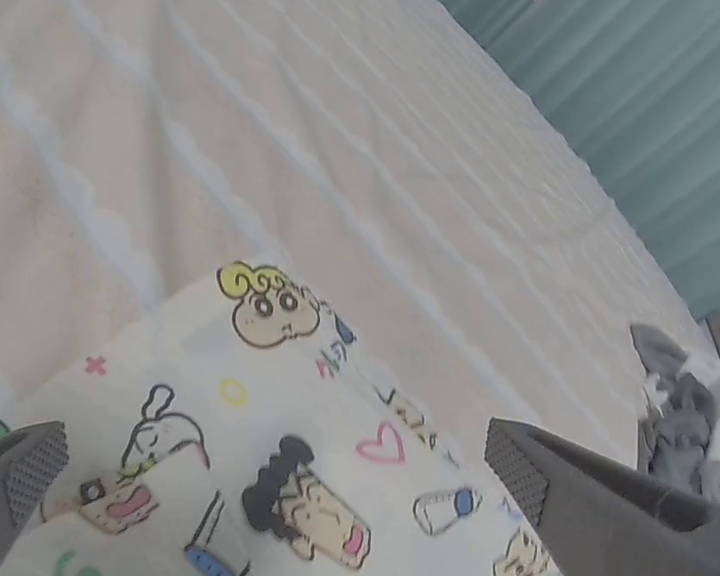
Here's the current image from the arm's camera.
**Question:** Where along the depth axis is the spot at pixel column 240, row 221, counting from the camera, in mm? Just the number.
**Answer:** 220

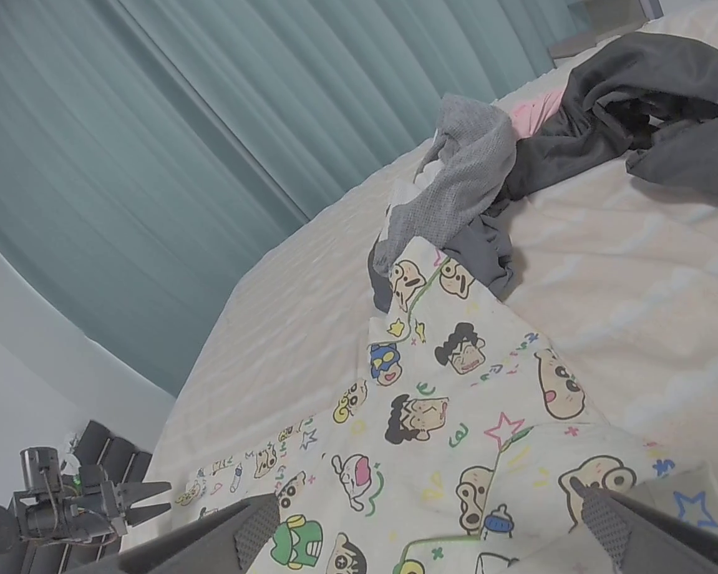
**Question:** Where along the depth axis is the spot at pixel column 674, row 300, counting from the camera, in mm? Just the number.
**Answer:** 155

